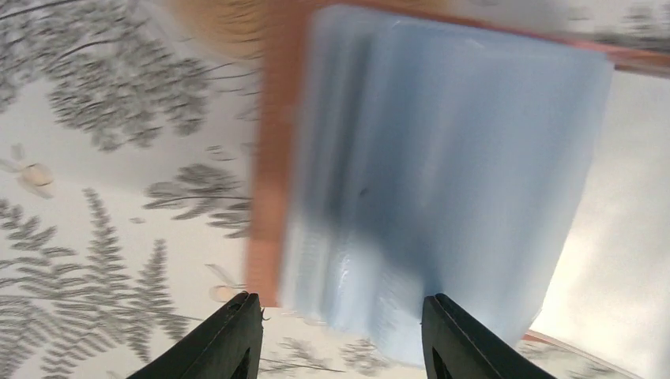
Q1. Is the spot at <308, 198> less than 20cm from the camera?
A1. Yes

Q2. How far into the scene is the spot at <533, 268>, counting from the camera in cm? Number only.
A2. 11.2

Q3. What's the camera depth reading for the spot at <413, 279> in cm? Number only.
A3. 10.6

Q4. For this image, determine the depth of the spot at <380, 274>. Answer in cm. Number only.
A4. 10.9

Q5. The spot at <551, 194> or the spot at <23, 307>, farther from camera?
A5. spot at <23, 307>

